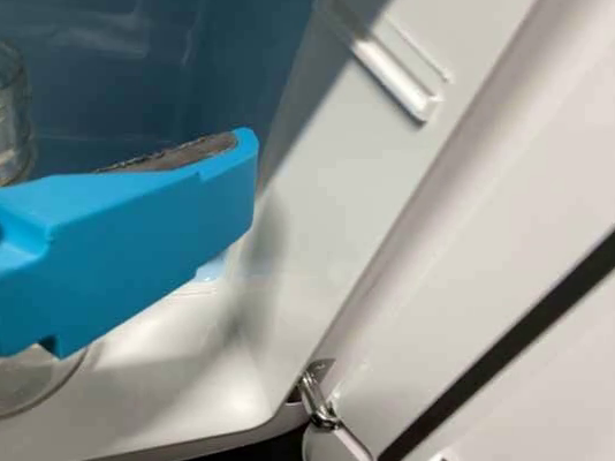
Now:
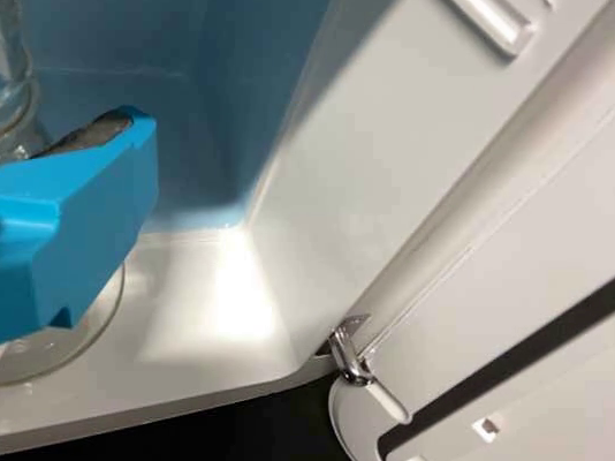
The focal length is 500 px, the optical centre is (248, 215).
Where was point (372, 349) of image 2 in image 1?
[337, 394]
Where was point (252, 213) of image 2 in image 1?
[232, 266]
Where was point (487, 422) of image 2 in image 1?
[443, 460]
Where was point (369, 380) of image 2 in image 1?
[336, 425]
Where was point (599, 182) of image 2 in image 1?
[505, 226]
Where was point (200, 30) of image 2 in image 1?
[187, 102]
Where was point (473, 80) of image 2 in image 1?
[397, 141]
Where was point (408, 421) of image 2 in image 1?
out of view
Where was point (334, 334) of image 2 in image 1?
[302, 379]
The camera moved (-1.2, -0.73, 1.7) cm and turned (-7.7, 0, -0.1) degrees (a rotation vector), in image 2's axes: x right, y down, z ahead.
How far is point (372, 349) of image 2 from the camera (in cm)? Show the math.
In image 1: (337, 394)
Lens distortion: small
With the camera's turn undone = (337, 394) rotated by (7.7, 0, 0.1) degrees = (333, 321)
Shift in x = 333 - 372 = -39 px
Pixels from centre = 333 - 248 = 85 px
Depth = (focal length * move right - pixels from centre * move ahead) / shift = (500 * (-1.2) - 85 * 1.7) / (-39) = (-600 - 144.5) / (-39) = -744.5 / (-39) = 19.1 cm
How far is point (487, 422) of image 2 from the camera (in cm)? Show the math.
In image 1: (443, 460)
Lens distortion: small
With the camera's turn undone = (443, 460) rotated by (7.7, 0, 0.1) degrees = (432, 382)
Shift in x = 432 - 487 = -55 px
Pixels from centre = 432 - 248 = 184 px
Depth = (focal length * move right - pixels from centre * move ahead) / shift = (500 * (-1.2) - 184 * 1.7) / (-55) = (-600 - 312.8) / (-55) = -912.8 / (-55) = 16.6 cm
